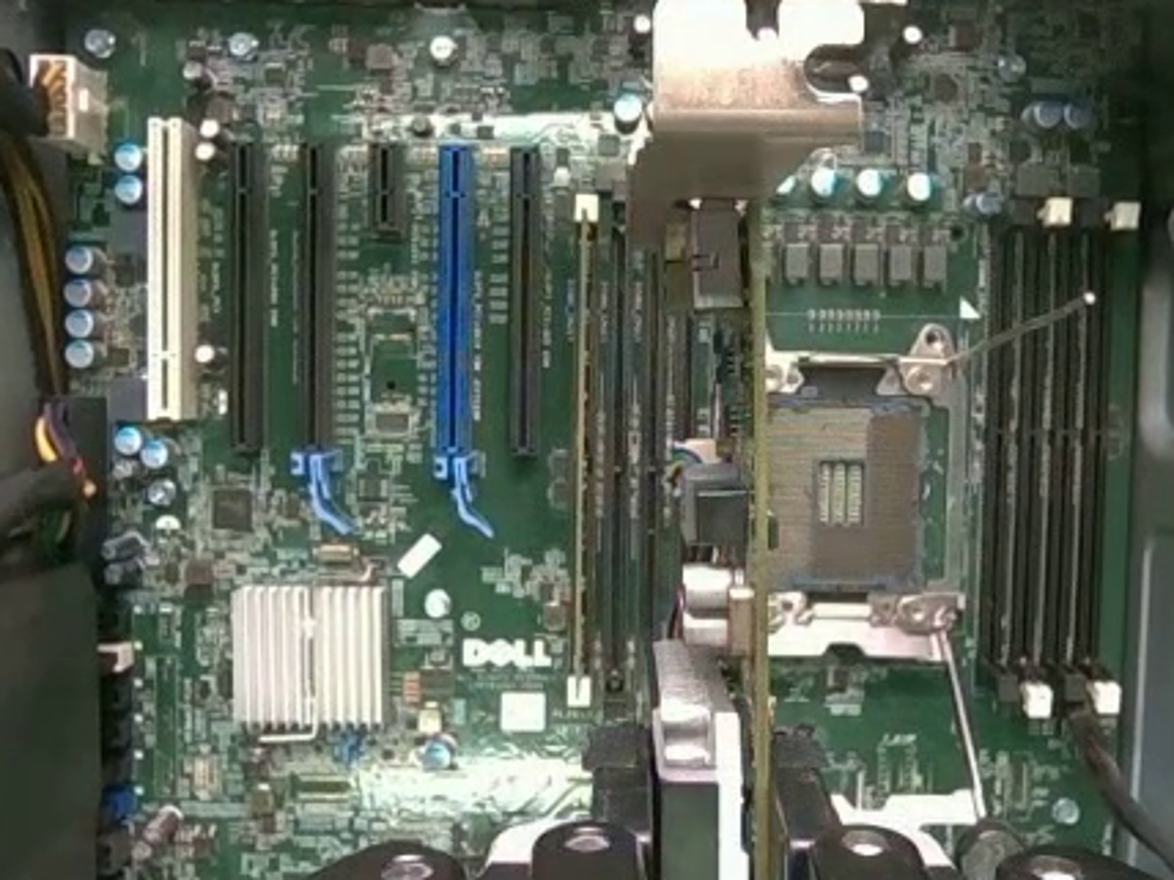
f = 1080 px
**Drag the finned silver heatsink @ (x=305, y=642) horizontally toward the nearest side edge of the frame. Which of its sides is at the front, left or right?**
Left

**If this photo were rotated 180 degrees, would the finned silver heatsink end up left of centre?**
No

